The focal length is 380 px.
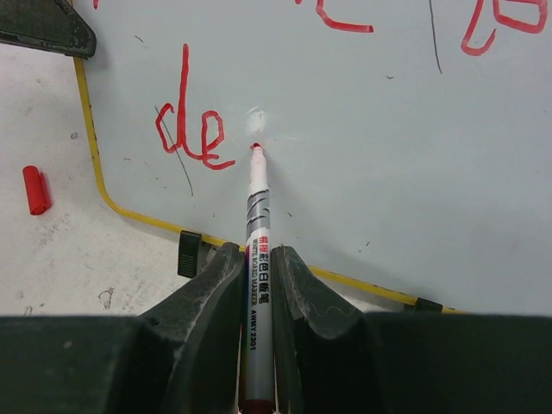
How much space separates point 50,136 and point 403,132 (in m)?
0.288

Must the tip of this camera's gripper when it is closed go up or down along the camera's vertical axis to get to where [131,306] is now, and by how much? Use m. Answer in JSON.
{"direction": "down", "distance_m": 0.050}

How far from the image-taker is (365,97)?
16.7 centimetres

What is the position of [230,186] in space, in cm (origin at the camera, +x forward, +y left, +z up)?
(21.5, 2.6, 1.2)

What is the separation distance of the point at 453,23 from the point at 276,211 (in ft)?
0.398

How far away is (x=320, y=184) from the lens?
19.6 cm

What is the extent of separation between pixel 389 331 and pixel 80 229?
0.293m

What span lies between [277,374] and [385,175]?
0.114 metres

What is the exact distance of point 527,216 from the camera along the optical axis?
0.558ft

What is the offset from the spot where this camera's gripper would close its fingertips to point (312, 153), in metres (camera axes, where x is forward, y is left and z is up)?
(0.039, -0.025, 0.045)

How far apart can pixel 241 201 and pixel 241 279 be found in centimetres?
10.7

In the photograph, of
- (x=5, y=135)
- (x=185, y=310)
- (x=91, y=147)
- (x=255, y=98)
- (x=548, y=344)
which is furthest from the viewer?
(x=5, y=135)

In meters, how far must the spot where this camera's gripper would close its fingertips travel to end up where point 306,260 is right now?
0.080

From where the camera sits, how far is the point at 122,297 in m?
0.257

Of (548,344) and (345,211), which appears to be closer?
(548,344)

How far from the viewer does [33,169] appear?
0.291 metres

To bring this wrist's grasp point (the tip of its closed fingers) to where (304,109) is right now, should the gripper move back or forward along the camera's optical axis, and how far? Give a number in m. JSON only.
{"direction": "forward", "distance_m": 0.029}

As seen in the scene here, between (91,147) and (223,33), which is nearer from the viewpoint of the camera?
(223,33)

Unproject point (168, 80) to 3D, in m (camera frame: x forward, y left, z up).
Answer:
(0.192, 0.056, 0.066)

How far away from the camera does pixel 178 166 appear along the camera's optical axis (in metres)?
0.219

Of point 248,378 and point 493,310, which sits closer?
point 248,378

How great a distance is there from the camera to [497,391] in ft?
0.094

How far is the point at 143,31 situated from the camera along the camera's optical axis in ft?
0.598

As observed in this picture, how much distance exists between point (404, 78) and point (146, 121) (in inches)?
5.40

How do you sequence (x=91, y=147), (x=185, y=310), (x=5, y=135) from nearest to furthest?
1. (x=185, y=310)
2. (x=91, y=147)
3. (x=5, y=135)

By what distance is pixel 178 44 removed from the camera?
0.592 feet

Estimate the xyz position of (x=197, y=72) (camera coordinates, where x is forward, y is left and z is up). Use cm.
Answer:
(18.5, 3.9, 6.7)
